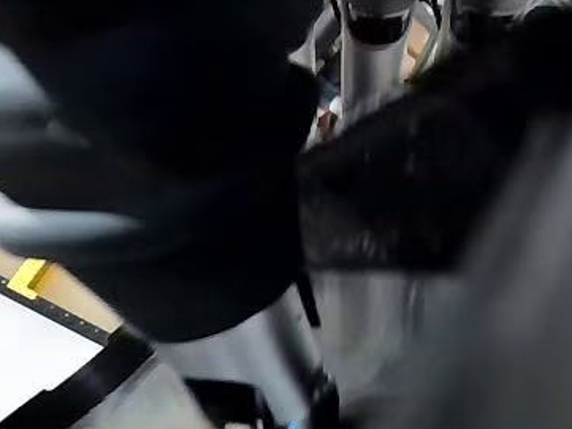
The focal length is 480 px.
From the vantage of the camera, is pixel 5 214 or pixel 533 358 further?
pixel 533 358

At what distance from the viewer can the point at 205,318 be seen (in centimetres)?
7.4

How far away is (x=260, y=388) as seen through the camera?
8.3cm

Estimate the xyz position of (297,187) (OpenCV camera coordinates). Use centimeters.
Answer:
(0.2, -0.4, 7.0)

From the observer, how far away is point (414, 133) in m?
0.116

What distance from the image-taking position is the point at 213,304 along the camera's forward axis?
2.86 inches

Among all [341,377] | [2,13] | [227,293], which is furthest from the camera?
[341,377]

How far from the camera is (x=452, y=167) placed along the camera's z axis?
11.0 centimetres

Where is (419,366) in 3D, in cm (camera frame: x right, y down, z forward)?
(2.9, 3.4, 10.2)

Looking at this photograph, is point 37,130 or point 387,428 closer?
point 37,130

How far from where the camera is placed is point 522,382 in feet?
0.349

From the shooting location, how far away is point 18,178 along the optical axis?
5.9 centimetres

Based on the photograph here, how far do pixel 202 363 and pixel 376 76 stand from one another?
83 millimetres

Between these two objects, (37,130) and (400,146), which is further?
(400,146)

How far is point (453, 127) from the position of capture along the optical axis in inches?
4.19

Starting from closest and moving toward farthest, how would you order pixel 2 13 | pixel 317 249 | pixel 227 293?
pixel 2 13, pixel 227 293, pixel 317 249

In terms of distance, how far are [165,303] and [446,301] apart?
0.221 ft

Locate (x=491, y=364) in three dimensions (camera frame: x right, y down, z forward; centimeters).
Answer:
(4.8, 3.5, 10.7)

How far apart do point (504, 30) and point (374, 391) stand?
0.077 metres

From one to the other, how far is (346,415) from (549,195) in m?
0.067

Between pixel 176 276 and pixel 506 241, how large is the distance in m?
0.080

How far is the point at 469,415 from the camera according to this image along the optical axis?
9.6 cm

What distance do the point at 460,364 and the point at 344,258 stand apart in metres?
0.037
